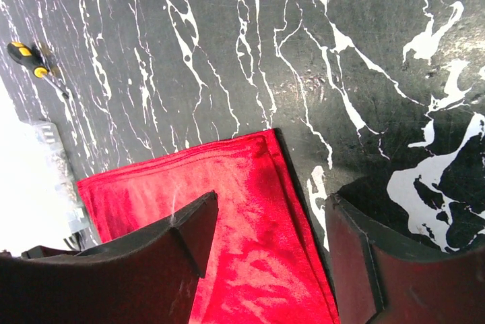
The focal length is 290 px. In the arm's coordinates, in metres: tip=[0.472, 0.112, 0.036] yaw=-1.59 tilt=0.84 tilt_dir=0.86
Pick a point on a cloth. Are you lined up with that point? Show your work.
Cloth: at (263, 286)
Spot straight below the gripper: (295, 185)
Offset right in the image ≈ -0.028 m
Offset up in the image ≈ -0.091 m
Image right, in the arm's axes = (cos(yaw), sin(yaw)) = (cos(-1.59), sin(-1.59)) = (-0.019, -1.000)
Image up, in the arm's axes = (-sin(yaw), cos(yaw)) = (1.000, -0.019)
Move = offset right × image right + offset up × image up = -0.028 × (-0.019, -1.000) + (-0.091) × (1.000, -0.019) = (-0.090, 0.030) m
Target = tip + move = (0.472, 0.112) + (-0.090, 0.030) = (0.382, 0.142) m
Distance to move = √((-0.090)² + 0.030²) = 0.095 m
Lined up (within 0.02 m)? 0.095 ≥ 0.02, so no
